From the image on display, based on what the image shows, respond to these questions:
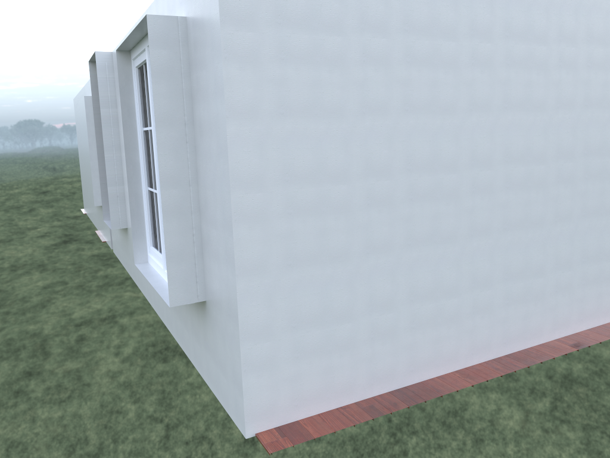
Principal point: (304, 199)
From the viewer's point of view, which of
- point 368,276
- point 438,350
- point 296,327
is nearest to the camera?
point 296,327

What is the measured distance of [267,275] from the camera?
3245mm

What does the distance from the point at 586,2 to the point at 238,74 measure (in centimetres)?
310

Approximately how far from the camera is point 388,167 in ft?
11.7

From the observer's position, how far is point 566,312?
457cm

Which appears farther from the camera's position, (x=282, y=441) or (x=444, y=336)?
(x=444, y=336)

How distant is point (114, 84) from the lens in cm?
688

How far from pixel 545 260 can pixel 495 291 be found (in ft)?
1.92

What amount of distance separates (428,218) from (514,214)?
87 cm

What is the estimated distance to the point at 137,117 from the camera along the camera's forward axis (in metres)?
4.88

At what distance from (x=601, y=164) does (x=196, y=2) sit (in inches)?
143

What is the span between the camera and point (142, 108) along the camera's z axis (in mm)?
4840

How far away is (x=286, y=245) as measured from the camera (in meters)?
3.28

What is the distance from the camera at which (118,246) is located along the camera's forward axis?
26.9ft

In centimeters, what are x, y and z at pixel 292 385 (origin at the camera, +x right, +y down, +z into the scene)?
(-8, 120, 340)

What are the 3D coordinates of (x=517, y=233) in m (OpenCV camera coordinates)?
(1.70, 0.27, 4.21)

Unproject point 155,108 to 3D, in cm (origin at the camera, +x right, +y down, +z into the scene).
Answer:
(-100, -61, 353)

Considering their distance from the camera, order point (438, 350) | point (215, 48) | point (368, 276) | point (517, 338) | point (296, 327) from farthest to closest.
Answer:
point (517, 338) > point (438, 350) > point (368, 276) > point (296, 327) > point (215, 48)

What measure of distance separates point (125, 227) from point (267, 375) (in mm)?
4443

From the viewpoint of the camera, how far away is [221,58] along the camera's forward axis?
2996mm

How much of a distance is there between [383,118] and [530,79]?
4.66 ft

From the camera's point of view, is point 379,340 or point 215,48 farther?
point 379,340
